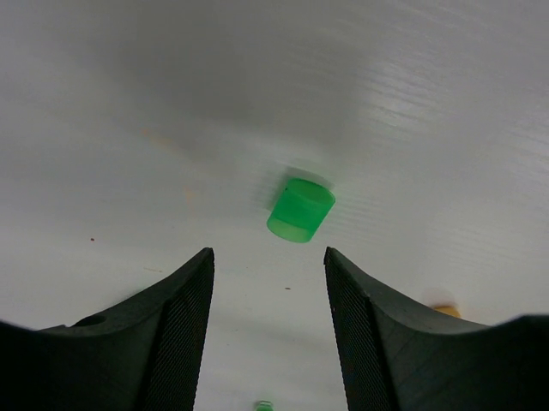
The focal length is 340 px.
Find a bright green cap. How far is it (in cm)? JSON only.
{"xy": [304, 205], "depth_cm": 16.3}
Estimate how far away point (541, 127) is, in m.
0.14
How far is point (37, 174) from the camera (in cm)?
18.6
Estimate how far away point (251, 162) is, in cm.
16.6
